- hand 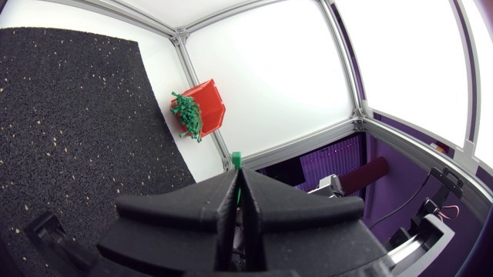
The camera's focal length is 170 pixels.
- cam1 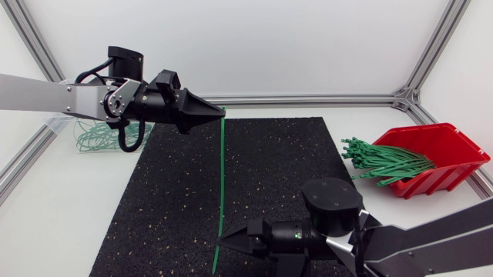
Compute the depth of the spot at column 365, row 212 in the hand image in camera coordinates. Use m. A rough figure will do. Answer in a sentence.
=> I'd estimate 2.78 metres.
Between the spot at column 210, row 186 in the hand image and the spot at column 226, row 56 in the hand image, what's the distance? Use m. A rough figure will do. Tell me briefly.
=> roughly 0.78 metres
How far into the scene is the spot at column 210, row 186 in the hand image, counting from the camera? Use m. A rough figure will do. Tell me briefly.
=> Estimated at 0.07 metres.
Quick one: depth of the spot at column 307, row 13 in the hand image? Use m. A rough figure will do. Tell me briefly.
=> Roughly 0.68 metres from the viewpoint.
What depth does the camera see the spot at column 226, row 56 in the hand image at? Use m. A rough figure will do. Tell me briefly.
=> Around 0.77 metres.
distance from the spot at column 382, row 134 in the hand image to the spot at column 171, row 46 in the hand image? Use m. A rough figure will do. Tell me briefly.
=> ~1.03 metres
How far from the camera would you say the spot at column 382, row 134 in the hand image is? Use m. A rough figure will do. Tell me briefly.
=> 0.60 metres.
